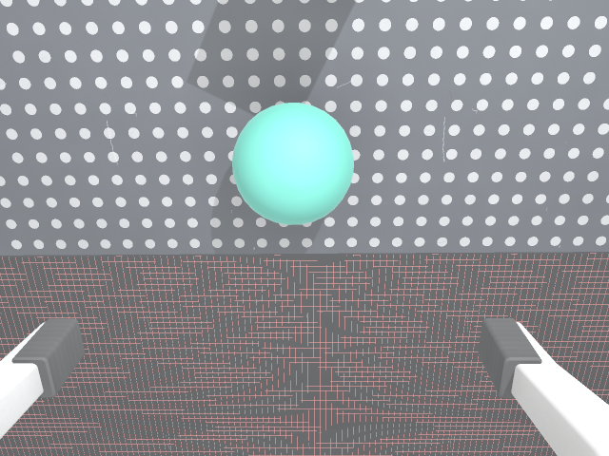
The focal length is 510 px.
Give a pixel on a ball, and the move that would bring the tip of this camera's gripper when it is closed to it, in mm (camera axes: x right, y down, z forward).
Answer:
(293, 163), offset (2, -56, 71)

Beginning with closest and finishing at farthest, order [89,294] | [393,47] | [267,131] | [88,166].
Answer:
[267,131], [393,47], [88,166], [89,294]

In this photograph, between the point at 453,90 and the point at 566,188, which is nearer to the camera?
the point at 453,90

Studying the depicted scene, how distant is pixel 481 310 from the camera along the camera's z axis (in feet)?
3.76

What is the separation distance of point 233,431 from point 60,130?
1.18m

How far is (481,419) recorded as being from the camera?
1275 millimetres

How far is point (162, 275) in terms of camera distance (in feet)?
3.67

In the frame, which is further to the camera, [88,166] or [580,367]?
[580,367]

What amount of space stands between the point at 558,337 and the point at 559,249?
101.9 cm

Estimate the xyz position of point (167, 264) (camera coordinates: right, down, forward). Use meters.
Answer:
(-0.295, 0.079, 1.106)

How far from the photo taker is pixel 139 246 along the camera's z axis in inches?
11.34

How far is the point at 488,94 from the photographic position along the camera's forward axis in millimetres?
253

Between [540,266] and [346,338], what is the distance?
450 mm

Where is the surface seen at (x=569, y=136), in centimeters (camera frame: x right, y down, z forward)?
(13.5, -4.7, 26.1)

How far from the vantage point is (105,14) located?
0.785ft

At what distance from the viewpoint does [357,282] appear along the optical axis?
112.0 cm

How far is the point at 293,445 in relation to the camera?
1.31m

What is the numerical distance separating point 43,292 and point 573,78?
1156 millimetres
